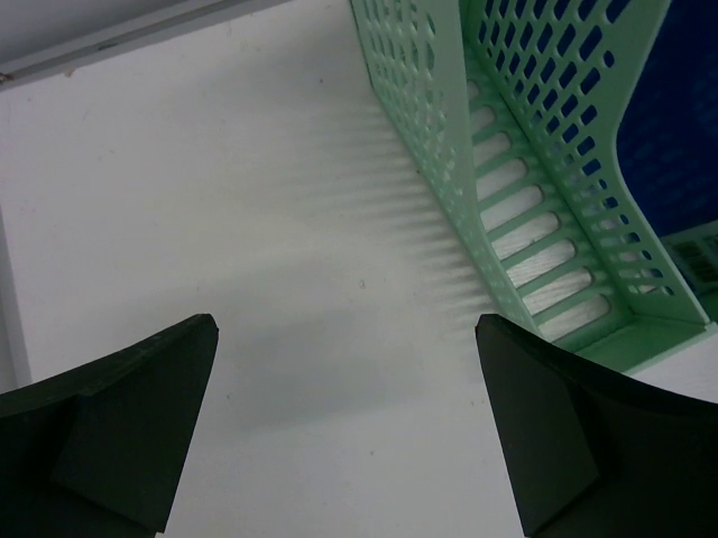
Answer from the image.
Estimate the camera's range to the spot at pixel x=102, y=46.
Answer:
Roughly 38.3 centimeters
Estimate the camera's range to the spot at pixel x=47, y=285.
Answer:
Roughly 38.1 centimeters
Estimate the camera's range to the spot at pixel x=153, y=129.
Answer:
Roughly 36.9 centimeters
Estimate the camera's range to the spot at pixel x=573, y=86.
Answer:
Roughly 22.7 centimeters
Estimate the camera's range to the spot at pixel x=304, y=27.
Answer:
Roughly 35.3 centimeters
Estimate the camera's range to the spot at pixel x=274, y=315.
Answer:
Roughly 35.2 centimeters
